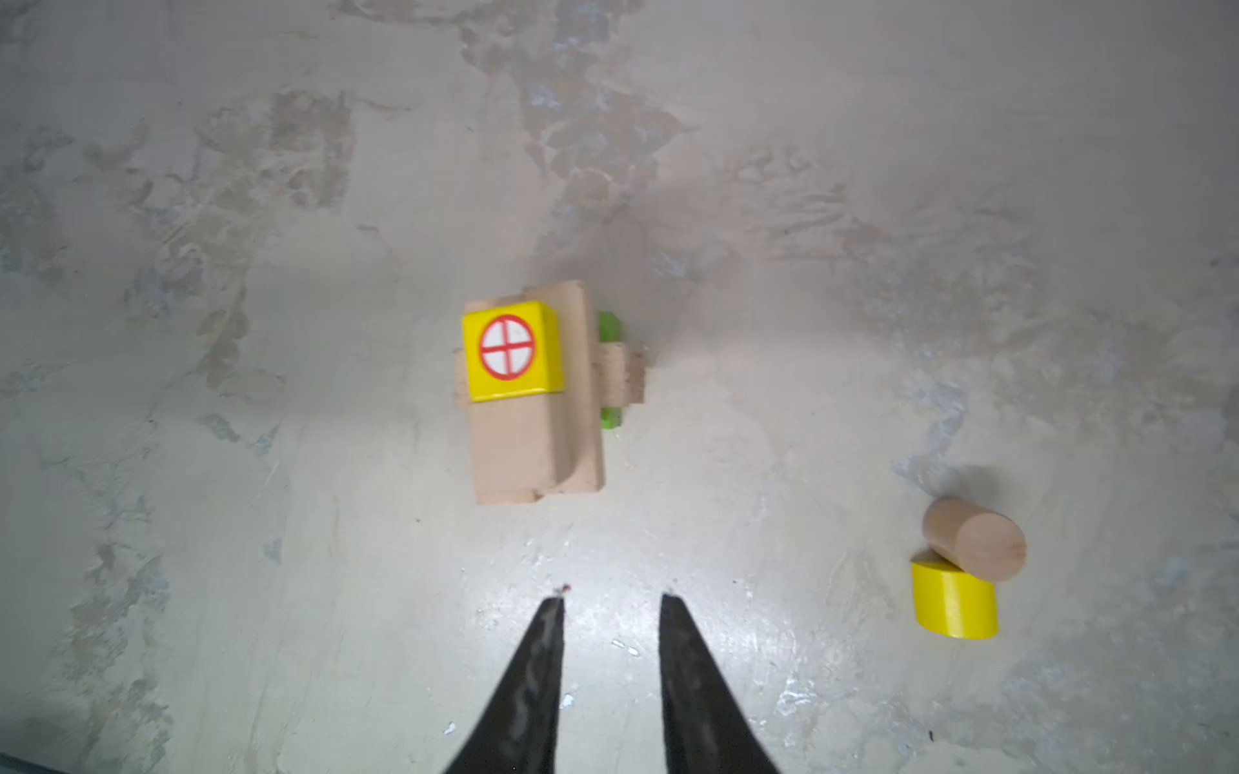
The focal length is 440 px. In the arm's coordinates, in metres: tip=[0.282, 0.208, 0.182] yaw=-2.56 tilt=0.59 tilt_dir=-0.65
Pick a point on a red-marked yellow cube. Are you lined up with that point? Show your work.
Red-marked yellow cube: pixel (510, 350)
Going straight down, the gripper lands at: (668, 497)
Error right in the picture: about -0.042 m
Error up in the picture: about 0.065 m
Picture right, in the arm's axes = (cos(yaw), sin(yaw)) = (cos(-2.56), sin(-2.56)) = (-0.836, -0.549)
Picture up, in the arm's axes = (-sin(yaw), cos(yaw)) = (0.549, -0.836)
Move = error right * picture right + error up * picture up = -0.042 * (-0.836, -0.549) + 0.065 * (0.549, -0.836) = (0.071, -0.031) m
Goal = tip + move = (0.282, 0.208) + (0.071, -0.031) = (0.353, 0.177) m
Distance to move = sqrt(0.071^2 + (-0.031)^2) = 0.077 m
Lined up (within 0.02 m)? 0.077 >= 0.02, so no
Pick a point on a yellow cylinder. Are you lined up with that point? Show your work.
Yellow cylinder: pixel (954, 600)
Going straight down, the gripper lands at: (668, 497)
Error right in the picture: about 0.140 m
Error up in the picture: about -0.040 m
Picture right, in the arm's axes = (cos(yaw), sin(yaw)) = (cos(-2.56), sin(-2.56)) = (-0.836, -0.549)
Picture up, in the arm's axes = (-sin(yaw), cos(yaw)) = (0.549, -0.836)
Move = error right * picture right + error up * picture up = 0.140 * (-0.836, -0.549) + (-0.040) * (0.549, -0.836) = (-0.139, -0.043) m
Goal = tip + move = (0.282, 0.208) + (-0.139, -0.043) = (0.143, 0.165) m
Distance to move = sqrt((-0.139)^2 + (-0.043)^2) = 0.145 m
Lined up (within 0.02 m)? 0.145 >= 0.02, so no
